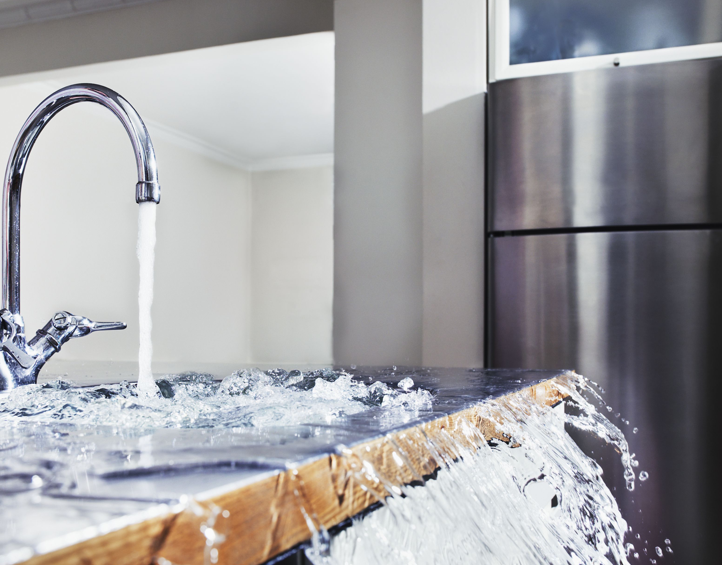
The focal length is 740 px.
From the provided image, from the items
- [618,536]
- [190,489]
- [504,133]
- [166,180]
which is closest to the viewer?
[190,489]

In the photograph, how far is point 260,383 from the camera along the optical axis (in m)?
1.00

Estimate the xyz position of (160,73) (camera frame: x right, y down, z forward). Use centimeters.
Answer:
(-153, -159, 574)

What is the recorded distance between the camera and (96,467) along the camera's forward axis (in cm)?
40

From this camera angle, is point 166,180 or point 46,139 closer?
point 46,139

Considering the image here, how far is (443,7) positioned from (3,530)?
2.31 meters

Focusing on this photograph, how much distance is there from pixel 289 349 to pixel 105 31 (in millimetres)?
5842

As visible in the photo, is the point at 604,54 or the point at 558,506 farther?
the point at 604,54

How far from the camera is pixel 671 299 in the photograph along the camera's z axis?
1.93m

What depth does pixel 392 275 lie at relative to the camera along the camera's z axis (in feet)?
9.53

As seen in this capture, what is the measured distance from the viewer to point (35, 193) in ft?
19.0

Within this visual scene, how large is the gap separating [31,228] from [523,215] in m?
4.68

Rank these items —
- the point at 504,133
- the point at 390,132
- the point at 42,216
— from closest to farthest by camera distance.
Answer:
the point at 504,133 < the point at 390,132 < the point at 42,216

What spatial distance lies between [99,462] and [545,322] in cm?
172

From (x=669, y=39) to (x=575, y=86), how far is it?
1.37 feet

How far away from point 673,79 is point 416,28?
1266 mm

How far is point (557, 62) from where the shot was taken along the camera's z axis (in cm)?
228

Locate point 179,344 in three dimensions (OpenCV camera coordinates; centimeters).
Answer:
(-200, 68, 813)

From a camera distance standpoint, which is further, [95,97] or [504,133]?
[504,133]

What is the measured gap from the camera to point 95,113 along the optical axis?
6.84m

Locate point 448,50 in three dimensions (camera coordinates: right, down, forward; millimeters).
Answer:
(271, -714, 2339)

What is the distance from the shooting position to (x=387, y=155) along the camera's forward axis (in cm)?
298

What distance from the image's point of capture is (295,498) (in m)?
0.40
